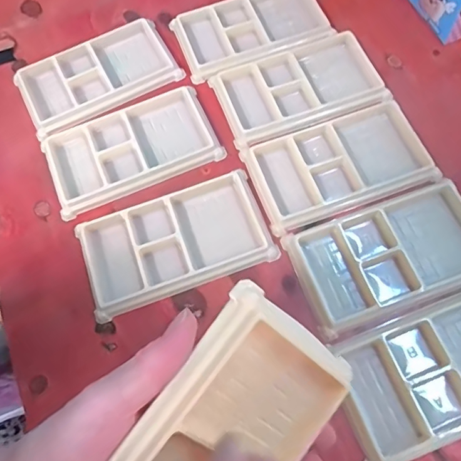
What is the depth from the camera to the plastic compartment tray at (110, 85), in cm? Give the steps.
Edges: (26, 106), (167, 47)
Actual size across the view ≈ 13.8 cm
Size in pixels = √((167 - 26)² + (106 - 47)²) = 153 px
Focal length ≈ 440 px
Distance = focal length × actual size / size in pixels = 440 × 13.8 / 153 = 39.7 cm
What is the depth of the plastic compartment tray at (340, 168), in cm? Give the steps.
Edges: (257, 194), (418, 136)
Actual size across the view ≈ 13.5 cm
Size in pixels = √((418 - 257)² + (194 - 136)²) = 171 px
Distance = focal length × actual size / size in pixels = 440 × 13.5 / 171 = 34.7 cm
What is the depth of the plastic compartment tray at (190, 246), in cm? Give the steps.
Edges: (88, 277), (260, 211)
Actual size across the view ≈ 13.8 cm
Size in pixels = √((260 - 88)² + (277 - 211)²) = 184 px
Distance = focal length × actual size / size in pixels = 440 × 13.8 / 184 = 33.0 cm
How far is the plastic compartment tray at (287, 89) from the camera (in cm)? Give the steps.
Edges: (223, 112), (371, 64)
Actual size across the view ≈ 13.4 cm
Size in pixels = √((371 - 223)² + (112 - 64)²) = 156 px
Distance = focal length × actual size / size in pixels = 440 × 13.4 / 156 = 37.8 cm
